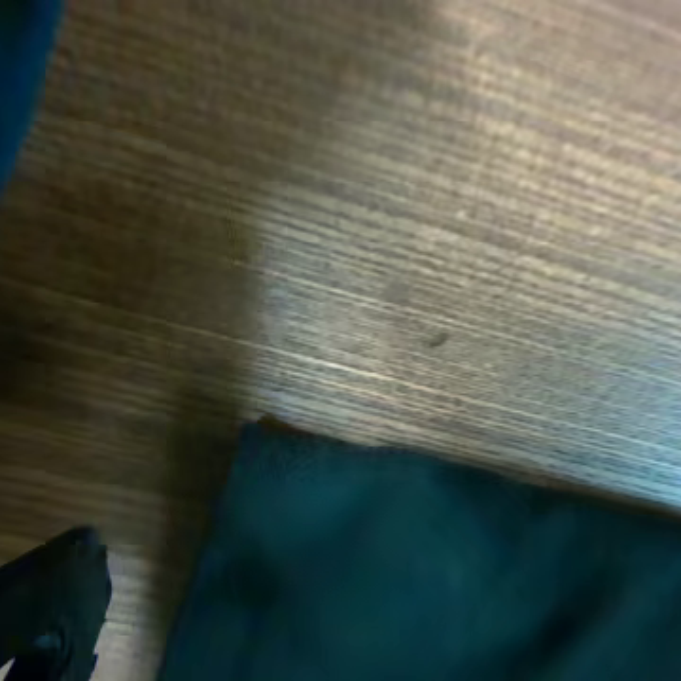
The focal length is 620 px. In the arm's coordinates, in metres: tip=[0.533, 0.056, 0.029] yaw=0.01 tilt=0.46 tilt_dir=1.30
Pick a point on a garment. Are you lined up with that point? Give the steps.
Garment: at (398, 566)
Spot straight below the gripper: (380, 493)
Offset right in the image: about 0.005 m
Offset up in the image: about -0.016 m
Image right, in the arm's axes = (cos(yaw), sin(yaw)) = (cos(0.01), sin(0.01)) = (1.000, 0.010)
Image up, in the arm's axes = (-sin(yaw), cos(yaw)) = (-0.010, 1.000)
Move = offset right * image right + offset up * image up = 0.005 * (1.000, 0.010) + (-0.016) * (-0.010, 1.000) = (0.005, -0.016) m
Goal = tip + move = (0.533, 0.056) + (0.005, -0.016) = (0.538, 0.040) m
Length of the move = sqrt(0.005^2 + (-0.016)^2) = 0.017 m
Lined up (within 0.02 m)? 0.017 < 0.02, so yes
